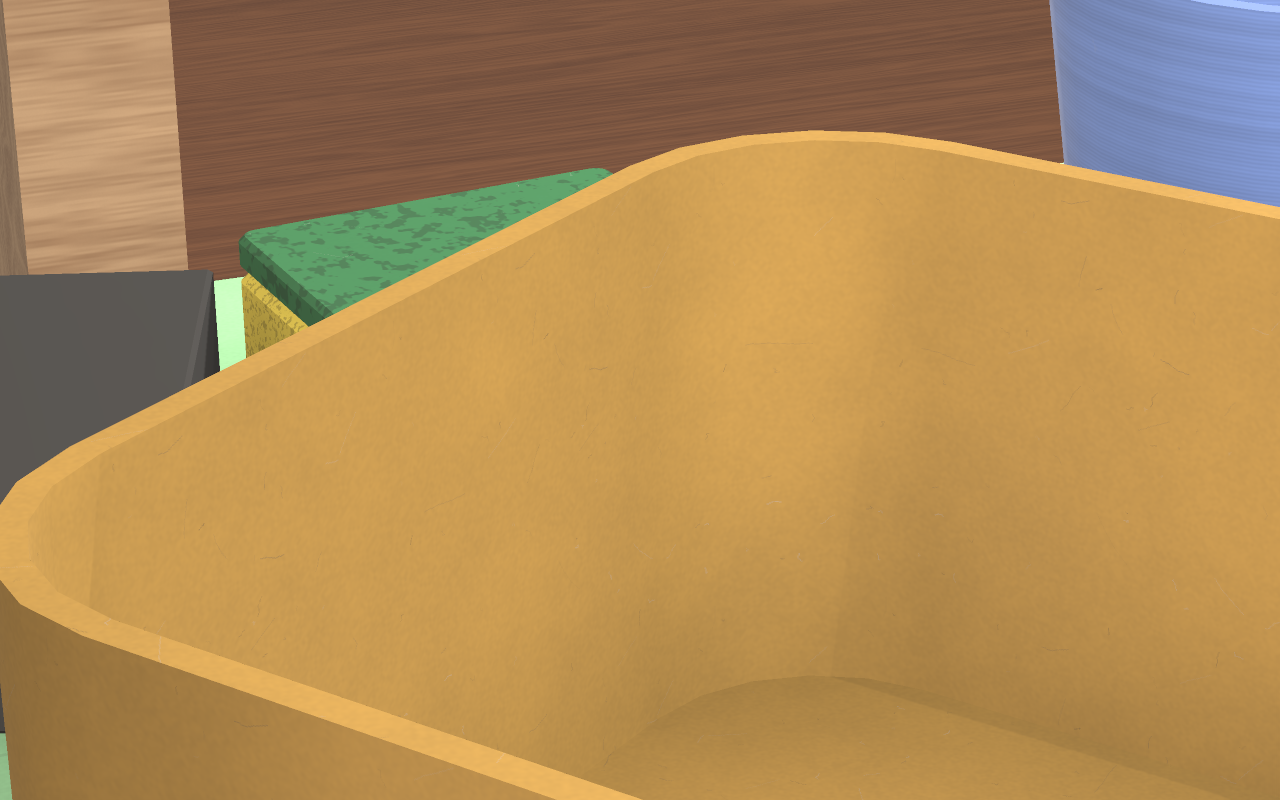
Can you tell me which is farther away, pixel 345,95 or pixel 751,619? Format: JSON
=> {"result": "pixel 345,95"}
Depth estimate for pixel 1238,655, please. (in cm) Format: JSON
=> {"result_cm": 41}
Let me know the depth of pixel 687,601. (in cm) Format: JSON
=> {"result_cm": 43}
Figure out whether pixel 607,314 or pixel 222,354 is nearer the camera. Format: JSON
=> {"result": "pixel 607,314"}
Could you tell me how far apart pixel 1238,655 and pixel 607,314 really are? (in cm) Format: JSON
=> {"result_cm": 9}
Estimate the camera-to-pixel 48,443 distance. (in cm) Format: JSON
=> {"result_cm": 46}
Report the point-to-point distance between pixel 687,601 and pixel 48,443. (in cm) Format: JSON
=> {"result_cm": 10}
